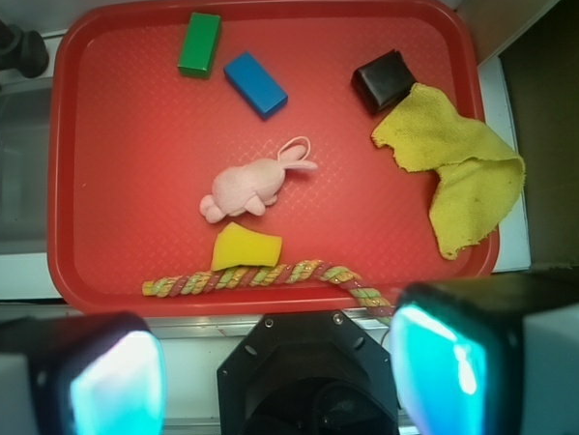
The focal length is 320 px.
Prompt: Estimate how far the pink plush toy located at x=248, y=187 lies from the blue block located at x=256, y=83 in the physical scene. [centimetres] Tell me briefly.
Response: Somewhere around 10.0 cm.

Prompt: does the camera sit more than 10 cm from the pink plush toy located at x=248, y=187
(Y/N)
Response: Y

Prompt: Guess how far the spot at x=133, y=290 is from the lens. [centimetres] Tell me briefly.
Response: It's about 27.8 cm away.

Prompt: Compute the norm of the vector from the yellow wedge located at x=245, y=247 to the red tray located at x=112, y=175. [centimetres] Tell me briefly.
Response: 14.4 cm or so.

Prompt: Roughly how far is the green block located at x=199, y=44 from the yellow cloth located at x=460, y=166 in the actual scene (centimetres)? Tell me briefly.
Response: It's about 26.3 cm.

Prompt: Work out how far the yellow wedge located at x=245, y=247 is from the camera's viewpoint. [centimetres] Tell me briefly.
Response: Maybe 26.3 cm.

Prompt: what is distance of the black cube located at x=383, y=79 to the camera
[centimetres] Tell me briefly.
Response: 28.2 cm from the camera.

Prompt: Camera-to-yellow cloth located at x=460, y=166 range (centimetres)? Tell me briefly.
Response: That's 28.4 cm.

